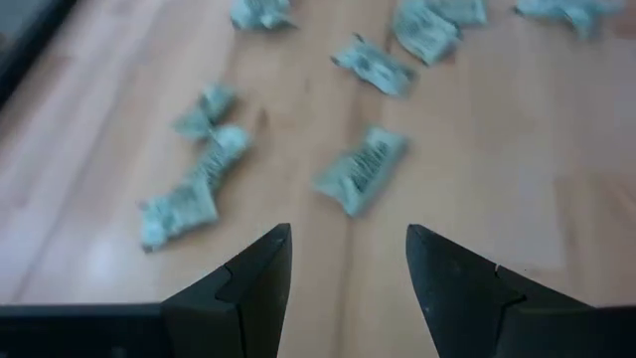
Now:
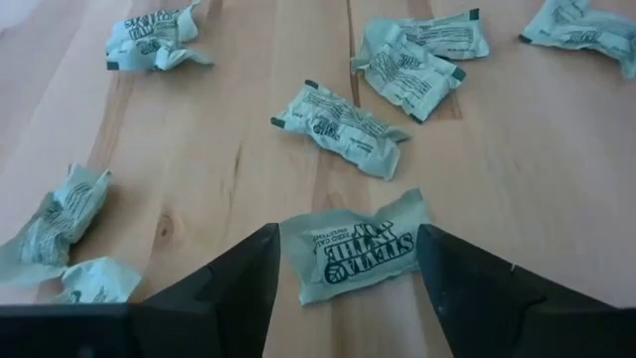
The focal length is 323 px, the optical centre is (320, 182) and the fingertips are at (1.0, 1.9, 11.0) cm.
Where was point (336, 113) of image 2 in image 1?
[371, 55]
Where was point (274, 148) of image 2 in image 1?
[331, 77]
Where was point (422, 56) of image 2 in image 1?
[436, 20]
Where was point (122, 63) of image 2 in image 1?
[242, 22]
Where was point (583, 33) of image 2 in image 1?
[557, 7]
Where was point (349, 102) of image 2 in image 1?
[381, 49]
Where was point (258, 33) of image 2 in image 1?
[329, 5]
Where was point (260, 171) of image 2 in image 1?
[321, 91]
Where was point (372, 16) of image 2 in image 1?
out of view
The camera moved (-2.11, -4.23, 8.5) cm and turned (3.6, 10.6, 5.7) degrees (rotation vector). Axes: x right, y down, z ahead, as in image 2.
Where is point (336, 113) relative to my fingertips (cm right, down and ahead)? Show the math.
Match in image 1: (371, 55)
Lens distortion: small
Without the rotation = (371, 55) rotated by (-3.6, -10.6, -5.7) degrees = (299, 78)
Parallax in x = 299 - 336 = -37 px
Pixels from centre = 299 - 320 = -21 px
Depth = (focal length * move right - pixels from centre * move ahead) / parallax = (323 * (-2.11) - (-21) * 8.5) / (-37) = (-681.53 - (-178.5)) / (-37) = -503.03 / (-37) = 13.6 cm
Right of the camera = (x - centre x) * depth / focal length = (336 - 320) * 13.6 / 323 = 0.7 cm
Down from the camera = (y - centre y) * depth / focal length = (113 - 182) * 13.6 / 323 = -2.9 cm
From the fingertips = (right, down, depth) - fingertips = (0.7, -2.9, 13.6) - (1.0, 1.9, 11.0) = (-0.3, -4.8, 2.6) cm
Is that point where the fingertips would close? no
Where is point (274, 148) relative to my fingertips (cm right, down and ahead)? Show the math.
Match in image 1: (331, 77)
Lens distortion: small
Without the rotation = (331, 77) rotated by (-3.6, -10.6, -5.7) degrees = (262, 100)
Parallax in y = 100 - 148 = -48 px
Pixels from centre = 100 - 182 = -82 px
Depth = (focal length * move down - pixels from centre * move ahead) / parallax = (323 * (-4.23) - (-82) * 8.5) / (-48) = (-1366.29 - (-697)) / (-48) = -669.29 / (-48) = 13.9 cm
Right of the camera = (x - centre x) * depth / focal length = (274 - 320) * 13.9 / 323 = -2.0 cm
Down from the camera = (y - centre y) * depth / focal length = (148 - 182) * 13.9 / 323 = -1.5 cm
From the fingertips = (right, down, depth) - fingertips = (-2.0, -1.5, 13.9) - (1.0, 1.9, 11.0) = (-3.0, -3.4, 2.9) cm
Is that point where the fingertips would close? no
